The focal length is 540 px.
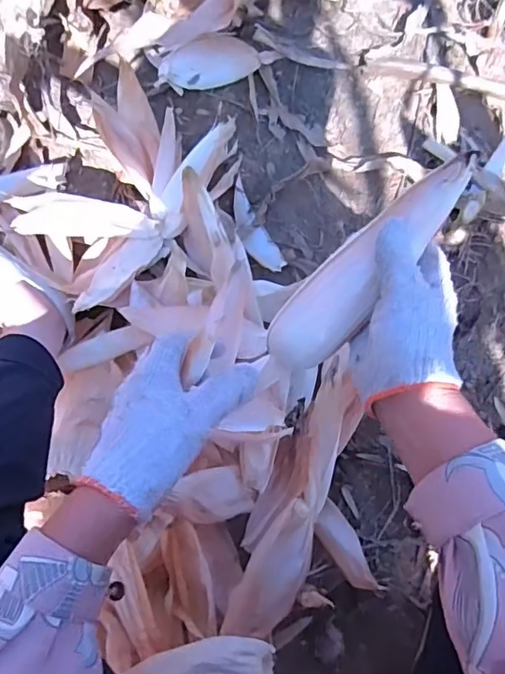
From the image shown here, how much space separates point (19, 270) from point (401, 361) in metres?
0.500

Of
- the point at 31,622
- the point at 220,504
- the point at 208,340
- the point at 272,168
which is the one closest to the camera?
the point at 31,622

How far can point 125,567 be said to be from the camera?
65.3 centimetres

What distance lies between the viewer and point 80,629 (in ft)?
1.125

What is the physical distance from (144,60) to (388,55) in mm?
427

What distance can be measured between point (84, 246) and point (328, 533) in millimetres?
548

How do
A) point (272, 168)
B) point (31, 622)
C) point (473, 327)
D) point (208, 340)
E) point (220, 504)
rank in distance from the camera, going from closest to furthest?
point (31, 622)
point (208, 340)
point (220, 504)
point (473, 327)
point (272, 168)

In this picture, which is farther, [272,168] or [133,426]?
[272,168]

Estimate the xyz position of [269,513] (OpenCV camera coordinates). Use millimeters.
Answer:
(22, 220, 682)

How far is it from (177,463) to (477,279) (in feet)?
2.079

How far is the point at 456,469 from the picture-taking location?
0.325m

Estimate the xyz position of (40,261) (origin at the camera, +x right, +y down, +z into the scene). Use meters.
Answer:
(-0.313, -0.112, 0.799)

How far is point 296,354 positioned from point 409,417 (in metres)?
0.103

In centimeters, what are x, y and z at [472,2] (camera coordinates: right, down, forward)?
(39.5, -59.9, 96.3)

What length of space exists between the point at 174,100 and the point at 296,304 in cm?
68.8

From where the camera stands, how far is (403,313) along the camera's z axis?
347 millimetres

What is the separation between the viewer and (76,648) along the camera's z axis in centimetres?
32.9

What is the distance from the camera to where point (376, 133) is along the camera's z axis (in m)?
0.909

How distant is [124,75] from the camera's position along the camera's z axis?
0.723 metres

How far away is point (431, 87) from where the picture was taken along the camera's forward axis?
927 millimetres

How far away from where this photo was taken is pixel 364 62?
0.926 m

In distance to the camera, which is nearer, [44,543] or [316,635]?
[44,543]

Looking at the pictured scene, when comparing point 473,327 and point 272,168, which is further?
point 272,168
